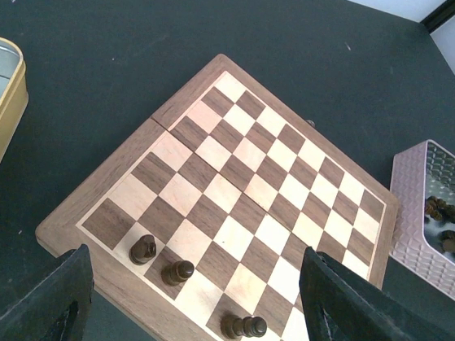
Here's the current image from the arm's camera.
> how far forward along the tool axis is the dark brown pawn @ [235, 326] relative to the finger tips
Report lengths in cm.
8.4 centimetres.
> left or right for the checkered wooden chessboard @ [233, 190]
Right.
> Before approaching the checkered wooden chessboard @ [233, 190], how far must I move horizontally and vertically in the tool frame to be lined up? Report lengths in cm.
Right by 3.2 centimetres; down by 8.9 centimetres.
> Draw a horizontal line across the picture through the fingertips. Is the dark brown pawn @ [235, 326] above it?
No.
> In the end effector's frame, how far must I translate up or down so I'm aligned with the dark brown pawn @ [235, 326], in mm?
Down by 141 millimetres.
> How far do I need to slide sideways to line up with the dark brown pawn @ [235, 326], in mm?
Right by 27 millimetres.
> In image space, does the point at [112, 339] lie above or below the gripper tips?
Below.
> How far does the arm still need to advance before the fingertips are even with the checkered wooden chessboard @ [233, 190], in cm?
19.1 centimetres.
